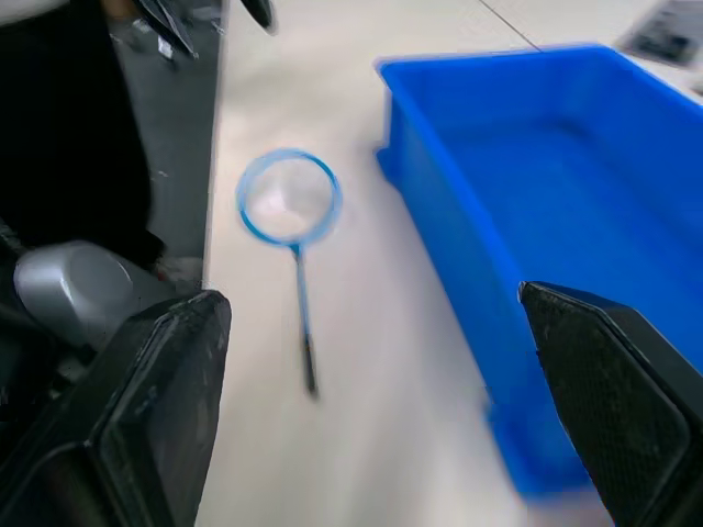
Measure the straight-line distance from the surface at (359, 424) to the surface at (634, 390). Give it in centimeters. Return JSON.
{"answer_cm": 15.6}
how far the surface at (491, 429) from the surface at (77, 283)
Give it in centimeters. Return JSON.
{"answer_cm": 32.2}
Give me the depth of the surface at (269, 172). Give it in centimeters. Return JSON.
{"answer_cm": 32.5}
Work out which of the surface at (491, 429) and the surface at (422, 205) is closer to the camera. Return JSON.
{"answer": "surface at (491, 429)"}
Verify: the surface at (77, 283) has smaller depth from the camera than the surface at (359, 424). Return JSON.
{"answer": false}
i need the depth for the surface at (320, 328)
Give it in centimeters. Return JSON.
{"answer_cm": 23.6}
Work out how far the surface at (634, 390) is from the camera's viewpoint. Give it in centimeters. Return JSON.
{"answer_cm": 6.2}
